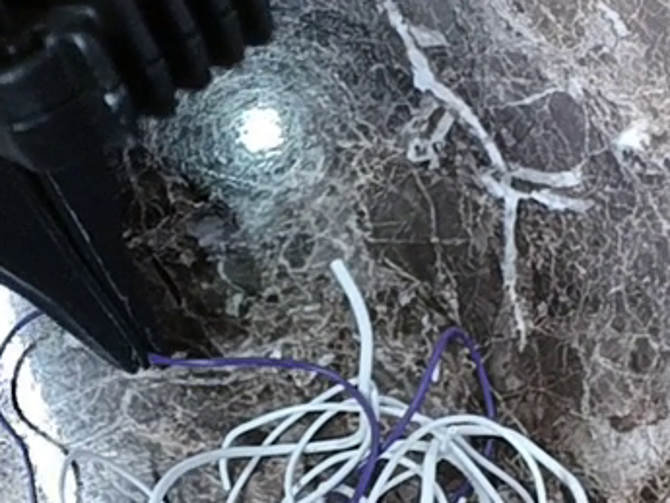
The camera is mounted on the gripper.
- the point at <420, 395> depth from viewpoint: 179 millimetres
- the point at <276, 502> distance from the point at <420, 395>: 49 millimetres
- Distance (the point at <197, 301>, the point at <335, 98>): 77 millimetres
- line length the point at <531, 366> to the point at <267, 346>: 75 millimetres
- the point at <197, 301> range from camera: 191 millimetres
